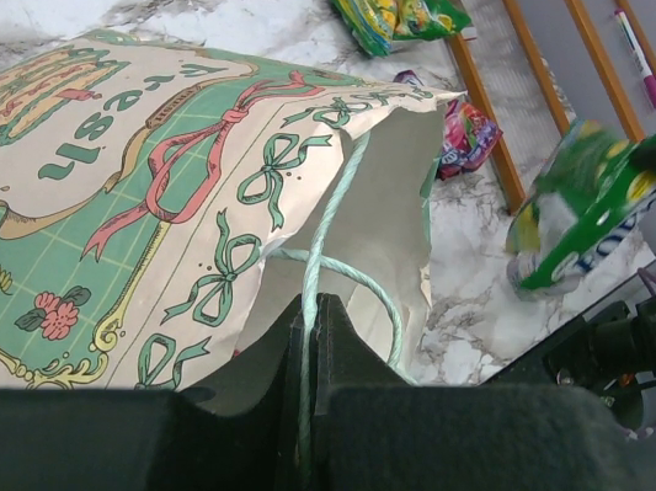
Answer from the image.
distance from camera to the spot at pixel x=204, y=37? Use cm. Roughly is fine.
Close to 47 centimetres.
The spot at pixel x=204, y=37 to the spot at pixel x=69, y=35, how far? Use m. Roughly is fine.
Somewhere around 0.12 metres.
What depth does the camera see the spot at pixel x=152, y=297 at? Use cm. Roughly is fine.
The camera is 13 centimetres from the spot at pixel x=152, y=297.
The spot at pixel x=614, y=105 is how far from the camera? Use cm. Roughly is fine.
Its depth is about 51 centimetres.
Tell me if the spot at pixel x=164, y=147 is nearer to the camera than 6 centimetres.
No
